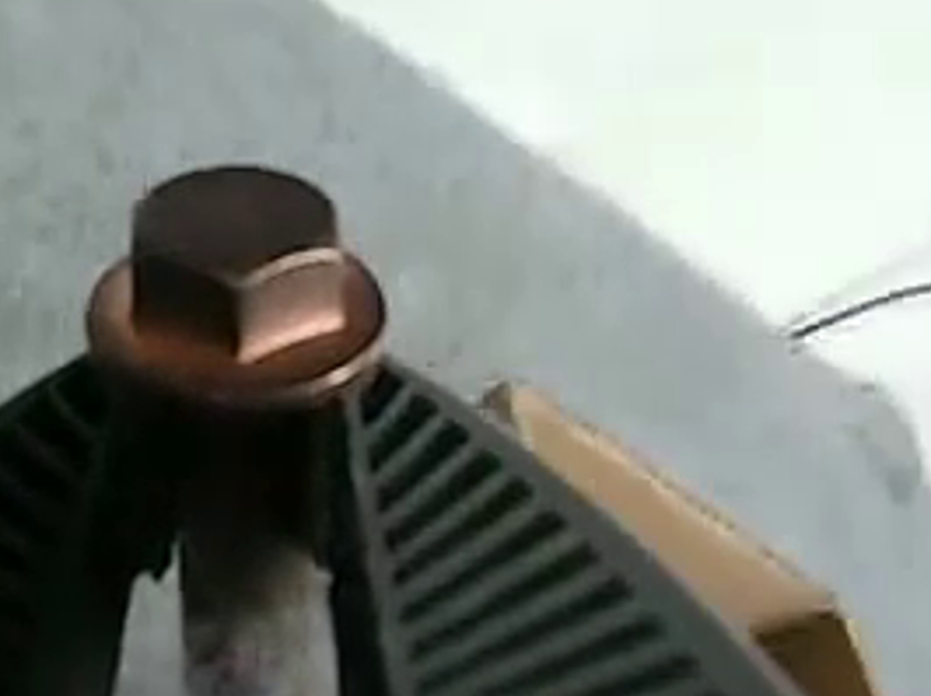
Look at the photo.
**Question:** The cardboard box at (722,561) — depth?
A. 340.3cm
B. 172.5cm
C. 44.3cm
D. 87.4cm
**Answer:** C. 44.3cm

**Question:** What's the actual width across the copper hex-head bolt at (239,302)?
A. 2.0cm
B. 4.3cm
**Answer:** A. 2.0cm

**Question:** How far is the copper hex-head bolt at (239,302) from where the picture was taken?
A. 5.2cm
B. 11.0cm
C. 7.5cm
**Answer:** B. 11.0cm

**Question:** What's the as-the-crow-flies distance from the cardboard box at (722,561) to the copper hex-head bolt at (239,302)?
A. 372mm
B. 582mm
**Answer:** A. 372mm

